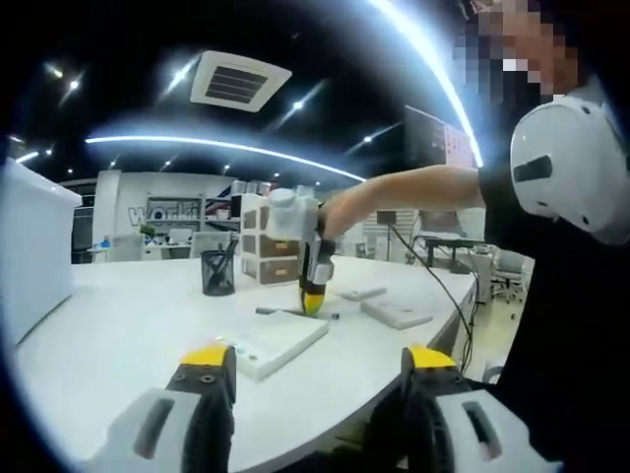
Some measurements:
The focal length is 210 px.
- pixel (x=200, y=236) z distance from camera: 192 centimetres
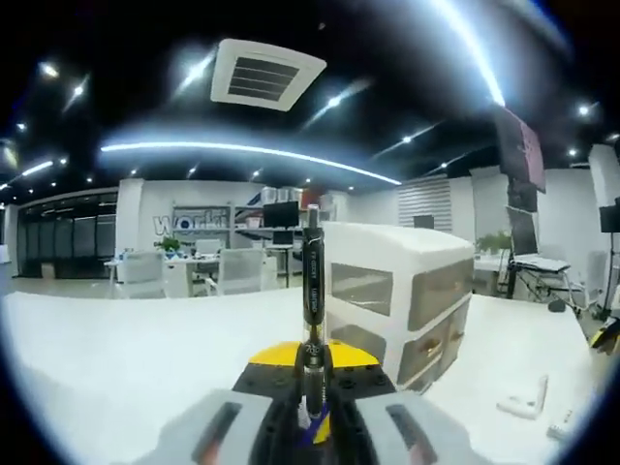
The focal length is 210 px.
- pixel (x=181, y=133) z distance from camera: 243 centimetres
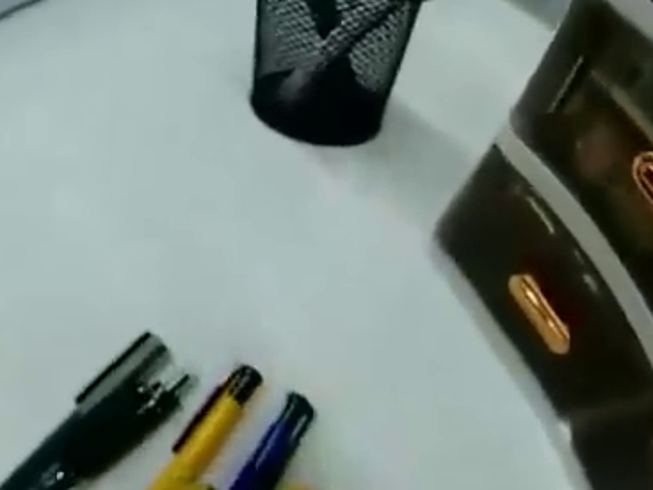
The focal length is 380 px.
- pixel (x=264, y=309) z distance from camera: 14 centimetres
